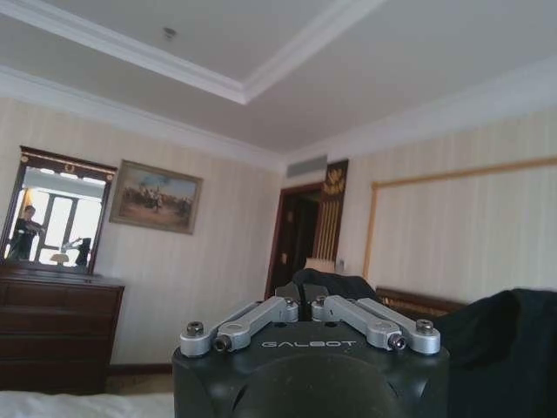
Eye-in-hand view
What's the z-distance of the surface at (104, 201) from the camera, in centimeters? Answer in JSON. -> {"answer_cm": 315.7}
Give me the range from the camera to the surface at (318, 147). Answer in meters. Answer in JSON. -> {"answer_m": 3.573}
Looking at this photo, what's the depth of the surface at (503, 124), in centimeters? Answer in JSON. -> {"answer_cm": 199.2}
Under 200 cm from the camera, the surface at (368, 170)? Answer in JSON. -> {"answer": false}
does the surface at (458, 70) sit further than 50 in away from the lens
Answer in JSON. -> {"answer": true}
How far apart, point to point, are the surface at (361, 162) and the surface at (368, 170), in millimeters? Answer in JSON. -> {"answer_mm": 132}
